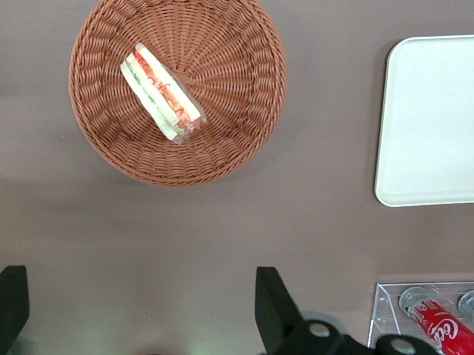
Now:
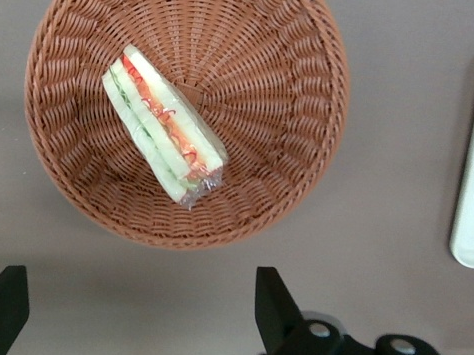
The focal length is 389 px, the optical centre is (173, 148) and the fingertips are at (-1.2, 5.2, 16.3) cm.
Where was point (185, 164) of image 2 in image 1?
[176, 116]
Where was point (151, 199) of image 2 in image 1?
[153, 154]
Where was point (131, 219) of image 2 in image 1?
[140, 166]
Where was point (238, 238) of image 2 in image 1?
[215, 178]
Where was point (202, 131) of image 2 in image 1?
[188, 97]
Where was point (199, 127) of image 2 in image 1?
[186, 95]
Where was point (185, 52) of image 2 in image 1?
[177, 48]
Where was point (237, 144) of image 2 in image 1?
[214, 113]
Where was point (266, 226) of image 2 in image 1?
[234, 169]
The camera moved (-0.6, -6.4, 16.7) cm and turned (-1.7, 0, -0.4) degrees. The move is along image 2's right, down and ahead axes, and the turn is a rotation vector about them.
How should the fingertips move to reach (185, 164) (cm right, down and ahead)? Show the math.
Match in image 1: (176, 116)
Lens distortion: small
Corrected for the turn = (176, 116) rotated by (1.7, 0, 0.4) degrees = (176, 104)
Disparity in y = 104 - 164 = -60 px
Pixels from centre = 104 - 148 = -44 px
Depth = (focal length × move down - pixels from centre × move ahead) / disparity = (389 × (-6.4) - (-44) × 16.7) / (-60) = (-2489.6 - (-734.8)) / (-60) = -1754.8 / (-60) = 29.2 cm
Right of the camera = (x - centre x) × depth / focal length = (185 - 173) × 29.2 / 389 = 0.9 cm
Down from the camera = (y - centre y) × depth / focal length = (164 - 148) × 29.2 / 389 = 1.2 cm
Offset = (right, down, depth) - fingertips = (0.9, 1.2, 29.2) - (-1.2, 5.2, 16.3) = (2.1, -4.0, 12.9) cm
Between the fingers? no
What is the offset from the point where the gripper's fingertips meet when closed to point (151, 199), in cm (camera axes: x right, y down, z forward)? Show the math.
Match in image 1: (153, 154)
Lens distortion: small
Corrected for the turn = (153, 154) rotated by (1.7, 0, 0.4) degrees = (153, 142)
Disparity in y = 142 - 199 = -57 px
Pixels from centre = 142 - 148 = -6 px
Depth = (focal length × move down - pixels from centre × move ahead) / disparity = (389 × (-6.4) - (-6) × 16.7) / (-57) = (-2489.6 - (-100.2)) / (-57) = -2389.4 / (-57) = 41.9 cm
Right of the camera = (x - centre x) × depth / focal length = (151 - 173) × 41.9 / 389 = -2.4 cm
Down from the camera = (y - centre y) × depth / focal length = (199 - 148) × 41.9 / 389 = 5.5 cm
Offset = (right, down, depth) - fingertips = (-2.4, 5.5, 41.9) - (-1.2, 5.2, 16.3) = (-1.2, 0.3, 25.6) cm
Between the fingers? no
